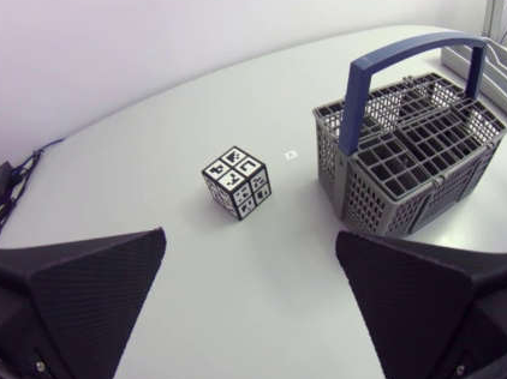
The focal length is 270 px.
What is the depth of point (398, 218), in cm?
23.1
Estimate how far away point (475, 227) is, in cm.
26.8
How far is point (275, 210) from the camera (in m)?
0.358
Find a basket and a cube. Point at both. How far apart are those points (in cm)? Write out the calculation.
Basket: at (410, 134), depth ≈ 24.6 cm
Cube: at (236, 172), depth ≈ 33.5 cm
Offset across the image ≈ 18.7 cm
Depth offset = 33.5 - 24.6 = 8.9 cm
Total distance = sqrt(offset across the image^2 + depth offset^2) = sqrt(18.7^2 + 8.9^2) = 20.7 cm
